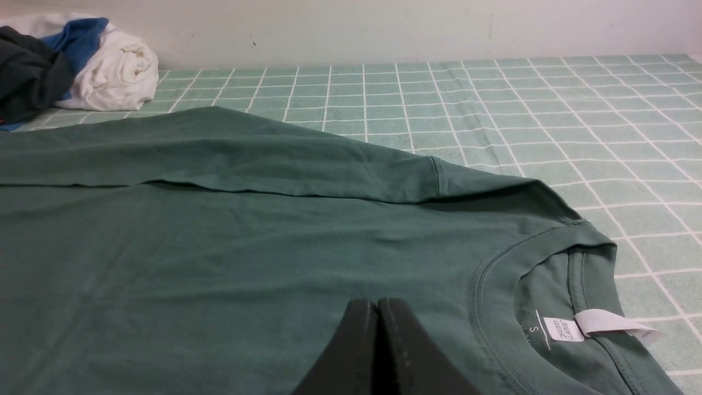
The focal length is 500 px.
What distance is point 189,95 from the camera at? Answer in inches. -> 26.5in
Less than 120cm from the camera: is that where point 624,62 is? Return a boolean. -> True
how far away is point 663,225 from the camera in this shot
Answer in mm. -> 404mm
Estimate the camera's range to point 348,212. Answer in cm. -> 43.0cm
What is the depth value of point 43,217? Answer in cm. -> 42.6cm
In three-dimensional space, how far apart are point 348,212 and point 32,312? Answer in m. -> 0.241m
